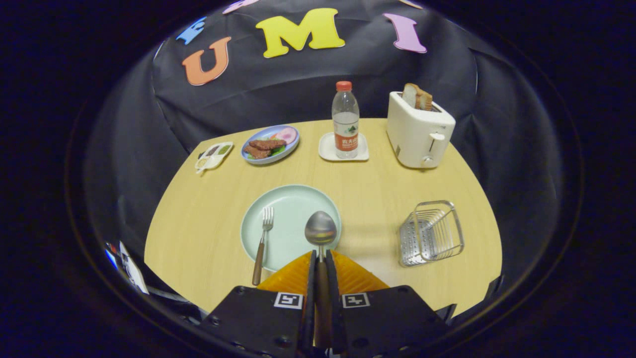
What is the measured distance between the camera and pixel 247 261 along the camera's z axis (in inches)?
10.14

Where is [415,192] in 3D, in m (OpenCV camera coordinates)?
(0.214, 0.026, 0.326)

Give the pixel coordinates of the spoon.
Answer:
[321, 232]

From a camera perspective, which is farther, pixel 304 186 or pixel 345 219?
pixel 304 186

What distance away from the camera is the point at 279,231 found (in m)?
0.301

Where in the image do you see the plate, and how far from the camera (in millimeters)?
(290, 201), 348 millimeters

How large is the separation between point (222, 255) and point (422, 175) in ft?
1.726

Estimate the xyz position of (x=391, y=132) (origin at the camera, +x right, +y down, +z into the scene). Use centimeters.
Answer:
(20.4, -17.2, 41.9)

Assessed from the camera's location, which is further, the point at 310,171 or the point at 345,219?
the point at 310,171

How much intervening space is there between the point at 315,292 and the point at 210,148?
2.398 feet

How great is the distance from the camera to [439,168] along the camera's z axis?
357mm

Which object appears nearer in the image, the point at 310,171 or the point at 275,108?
the point at 310,171

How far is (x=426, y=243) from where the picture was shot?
23.9 cm

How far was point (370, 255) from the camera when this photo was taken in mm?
247

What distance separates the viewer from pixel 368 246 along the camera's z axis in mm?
260

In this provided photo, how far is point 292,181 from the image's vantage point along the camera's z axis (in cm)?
40.2

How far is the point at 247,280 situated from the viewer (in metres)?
0.227

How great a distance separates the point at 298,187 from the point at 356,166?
0.533ft

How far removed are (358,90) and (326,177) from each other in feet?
1.588
